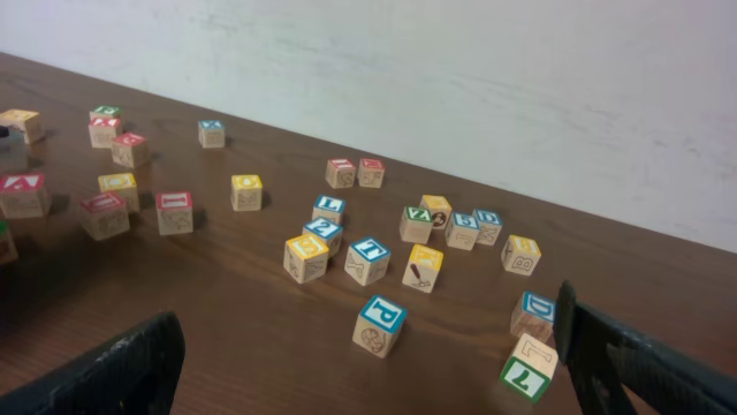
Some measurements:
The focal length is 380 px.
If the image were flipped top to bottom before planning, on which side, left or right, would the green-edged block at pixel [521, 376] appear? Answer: Right.
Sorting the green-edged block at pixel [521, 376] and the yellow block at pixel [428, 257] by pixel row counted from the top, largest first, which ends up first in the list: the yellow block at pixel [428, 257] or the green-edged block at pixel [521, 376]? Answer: The green-edged block.
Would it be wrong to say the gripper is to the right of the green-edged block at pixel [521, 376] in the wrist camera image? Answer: Yes.
